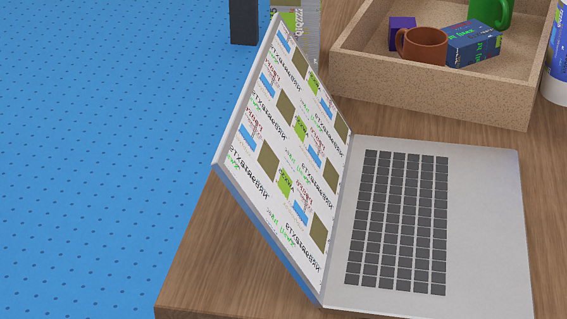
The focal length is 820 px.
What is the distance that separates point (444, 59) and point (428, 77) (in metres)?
0.086

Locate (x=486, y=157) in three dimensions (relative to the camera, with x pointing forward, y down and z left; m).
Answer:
(1.105, -0.003, -0.274)

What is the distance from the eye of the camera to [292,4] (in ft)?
3.661

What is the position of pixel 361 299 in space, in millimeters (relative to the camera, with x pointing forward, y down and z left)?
(890, 151, -85)

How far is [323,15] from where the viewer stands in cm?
148.6

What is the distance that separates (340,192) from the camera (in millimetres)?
1034

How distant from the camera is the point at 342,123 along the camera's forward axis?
3.687ft

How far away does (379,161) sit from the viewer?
1.096 m

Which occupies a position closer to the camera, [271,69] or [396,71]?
[271,69]

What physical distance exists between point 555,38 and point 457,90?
167mm

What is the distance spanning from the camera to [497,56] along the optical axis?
1.352 metres

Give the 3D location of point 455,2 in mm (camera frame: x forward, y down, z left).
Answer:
(1520, -291, -318)

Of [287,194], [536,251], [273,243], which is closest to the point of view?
[273,243]

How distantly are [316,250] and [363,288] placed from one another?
66 mm

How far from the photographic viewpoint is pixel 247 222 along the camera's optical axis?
1.013 m

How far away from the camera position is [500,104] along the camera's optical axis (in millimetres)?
1165

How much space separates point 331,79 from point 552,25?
0.361 metres

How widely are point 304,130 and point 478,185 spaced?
0.241 meters

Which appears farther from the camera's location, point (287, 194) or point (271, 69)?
point (271, 69)

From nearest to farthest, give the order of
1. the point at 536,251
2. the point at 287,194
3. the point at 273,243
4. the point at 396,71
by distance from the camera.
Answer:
1. the point at 273,243
2. the point at 287,194
3. the point at 536,251
4. the point at 396,71

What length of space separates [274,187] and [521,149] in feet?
1.410

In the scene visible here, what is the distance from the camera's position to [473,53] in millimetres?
1318
